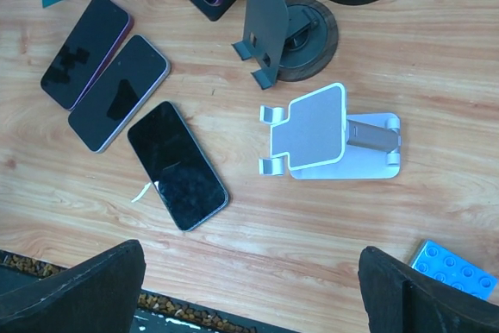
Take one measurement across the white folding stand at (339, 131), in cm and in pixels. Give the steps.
Real size ≈ 12.2 cm
Edges: (271, 131), (399, 131)
Apparent size = 399 - 271 = 128 px
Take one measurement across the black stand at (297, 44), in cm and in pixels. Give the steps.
Real size ≈ 11.3 cm
Edges: (233, 44), (337, 44)
Apparent size = 337 - 233 = 104 px
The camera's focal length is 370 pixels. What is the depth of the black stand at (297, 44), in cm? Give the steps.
Distance = focal length * real size / apparent size = 370 * 11.3 / 104 = 40.2 cm
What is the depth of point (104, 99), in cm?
45.8
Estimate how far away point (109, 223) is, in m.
0.45
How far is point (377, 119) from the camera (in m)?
0.37
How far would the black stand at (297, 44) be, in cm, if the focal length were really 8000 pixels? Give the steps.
Distance = focal length * real size / apparent size = 8000 * 11.3 / 104 = 869.2 cm
